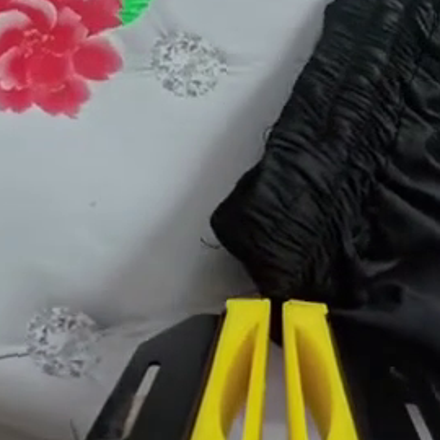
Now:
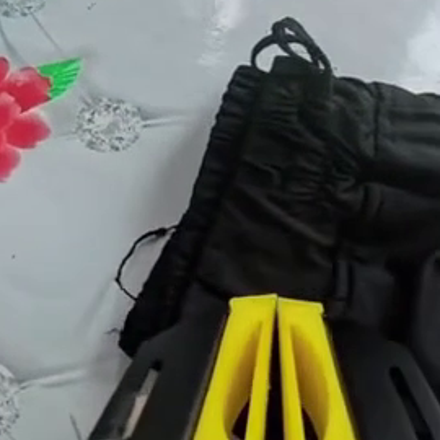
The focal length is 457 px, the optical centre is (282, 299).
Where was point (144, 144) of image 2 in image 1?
[223, 92]
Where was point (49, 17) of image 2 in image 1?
out of view
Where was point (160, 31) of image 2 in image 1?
out of view
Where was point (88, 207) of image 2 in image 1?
[168, 156]
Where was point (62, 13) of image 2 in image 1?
out of view
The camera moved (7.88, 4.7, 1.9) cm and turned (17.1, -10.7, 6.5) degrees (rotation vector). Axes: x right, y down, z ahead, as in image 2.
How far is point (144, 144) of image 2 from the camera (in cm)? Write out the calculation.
In image 1: (223, 92)
Lens distortion: too large to triangulate
Depth ≈ 22.9 cm
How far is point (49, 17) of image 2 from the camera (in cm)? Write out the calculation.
In image 1: out of view, so can't triangulate
Depth ≈ 23.1 cm
